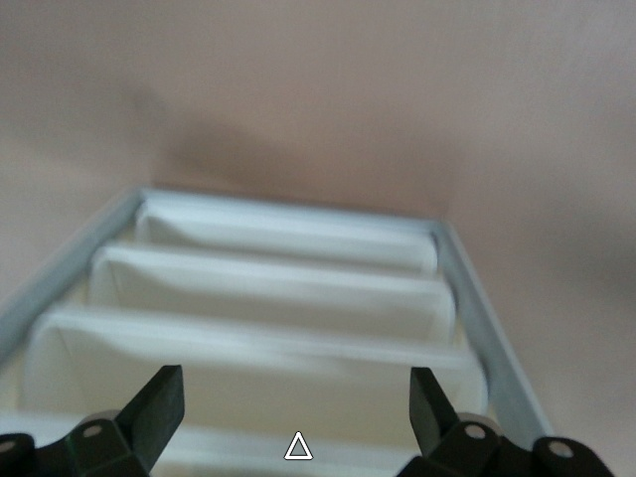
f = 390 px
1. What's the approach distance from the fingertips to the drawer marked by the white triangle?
1.2 centimeters
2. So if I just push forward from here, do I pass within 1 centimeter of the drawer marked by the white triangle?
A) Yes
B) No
B
